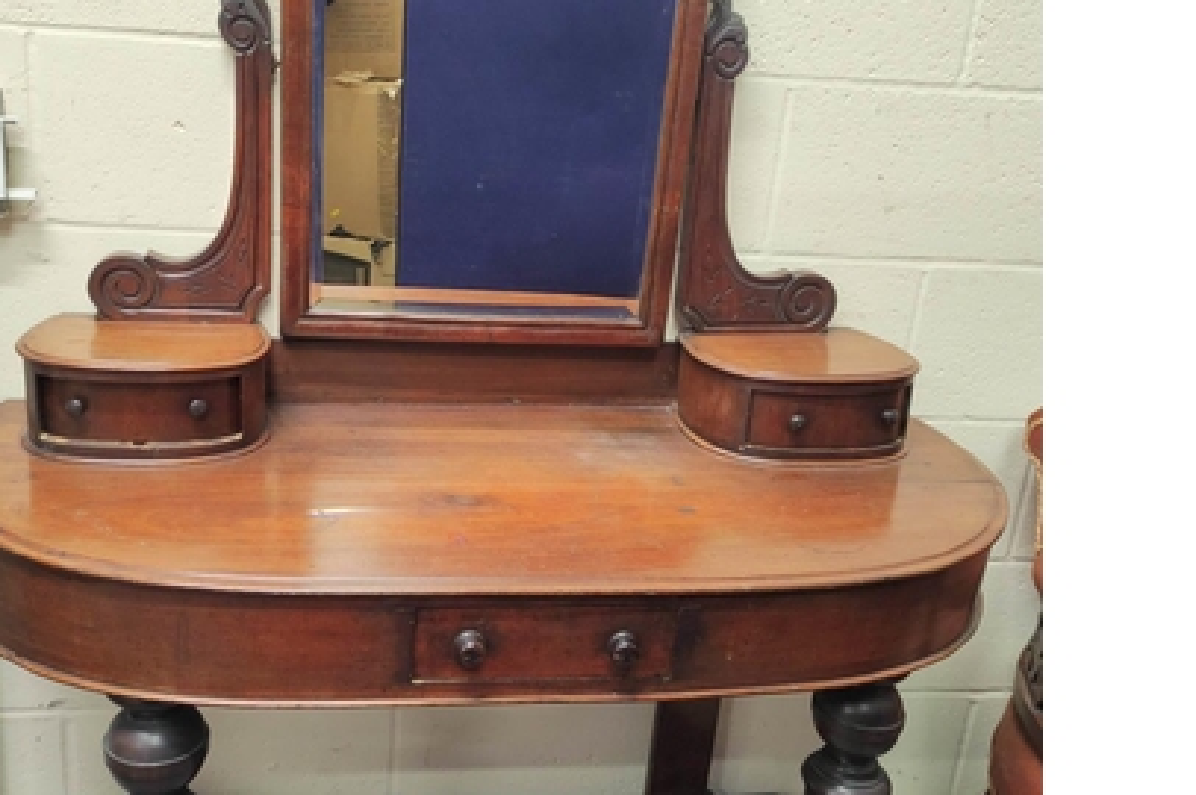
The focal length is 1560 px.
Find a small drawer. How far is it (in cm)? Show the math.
Location: (543, 646)
Edge pixels: (413, 646), (673, 643)
Size in pixels = √((673 − 413)² + (646 − 643)²) = 260 px
Physical size ≈ 27.5 cm
Depth = focal length × physical size / size in pixels = 1560 × 27.5 / 260 = 165.0 cm
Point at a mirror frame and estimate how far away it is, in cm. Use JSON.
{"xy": [304, 42], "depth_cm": 187.0}
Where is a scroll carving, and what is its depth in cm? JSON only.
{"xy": [248, 192], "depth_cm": 195.3}
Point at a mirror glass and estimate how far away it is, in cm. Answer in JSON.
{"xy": [487, 57], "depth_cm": 191.2}
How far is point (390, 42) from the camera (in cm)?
188.5
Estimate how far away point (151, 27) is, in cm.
191.9
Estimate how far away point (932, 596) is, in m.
1.75
